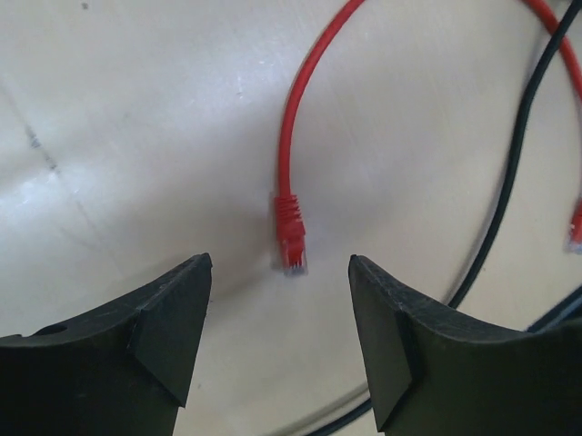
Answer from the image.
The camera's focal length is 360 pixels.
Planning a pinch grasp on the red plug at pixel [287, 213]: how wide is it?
0.6 inches

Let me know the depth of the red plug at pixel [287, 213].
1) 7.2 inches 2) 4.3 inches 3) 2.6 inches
1) 7.2 inches

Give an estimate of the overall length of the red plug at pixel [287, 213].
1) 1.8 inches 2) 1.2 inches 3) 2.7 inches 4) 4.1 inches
1) 1.8 inches

